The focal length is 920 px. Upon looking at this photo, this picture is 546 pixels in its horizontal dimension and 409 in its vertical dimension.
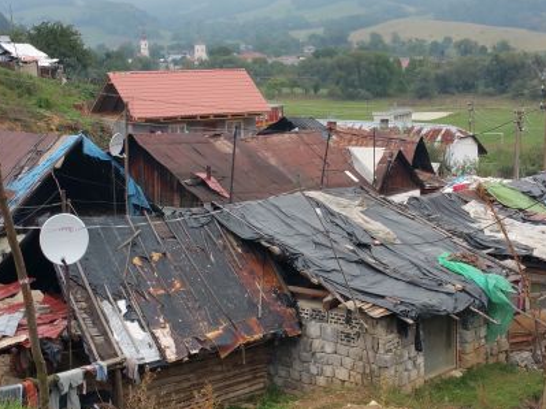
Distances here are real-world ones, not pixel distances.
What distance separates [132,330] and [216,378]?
5.69ft

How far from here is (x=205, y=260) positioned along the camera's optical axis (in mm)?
15572

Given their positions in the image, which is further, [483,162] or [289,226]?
[483,162]

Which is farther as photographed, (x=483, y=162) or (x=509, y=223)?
(x=483, y=162)

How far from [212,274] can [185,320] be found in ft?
4.32

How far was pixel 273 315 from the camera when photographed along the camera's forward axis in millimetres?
15096

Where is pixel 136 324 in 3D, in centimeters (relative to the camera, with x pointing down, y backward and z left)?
(179, -1373, 204)

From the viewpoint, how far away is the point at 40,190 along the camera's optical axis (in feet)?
67.6

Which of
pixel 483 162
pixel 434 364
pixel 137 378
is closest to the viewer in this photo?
pixel 137 378

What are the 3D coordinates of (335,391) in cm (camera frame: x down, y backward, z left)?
(290, -1423, -97)

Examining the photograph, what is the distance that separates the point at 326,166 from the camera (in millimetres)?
25865

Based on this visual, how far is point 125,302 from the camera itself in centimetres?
1397

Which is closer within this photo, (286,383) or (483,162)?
(286,383)

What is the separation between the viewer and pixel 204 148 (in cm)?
2436

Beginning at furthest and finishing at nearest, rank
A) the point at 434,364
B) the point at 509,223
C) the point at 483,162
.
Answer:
the point at 483,162 → the point at 509,223 → the point at 434,364

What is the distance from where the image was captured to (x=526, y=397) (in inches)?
579

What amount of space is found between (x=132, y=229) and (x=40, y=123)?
22.8 meters

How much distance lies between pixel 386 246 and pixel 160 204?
25.8 ft

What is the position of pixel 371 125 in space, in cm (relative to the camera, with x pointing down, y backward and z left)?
(-408, -4712, -506)

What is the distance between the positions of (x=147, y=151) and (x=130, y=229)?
26.1 feet

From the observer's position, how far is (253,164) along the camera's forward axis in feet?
80.0

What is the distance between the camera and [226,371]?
14707 mm

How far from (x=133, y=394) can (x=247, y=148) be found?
46.8ft
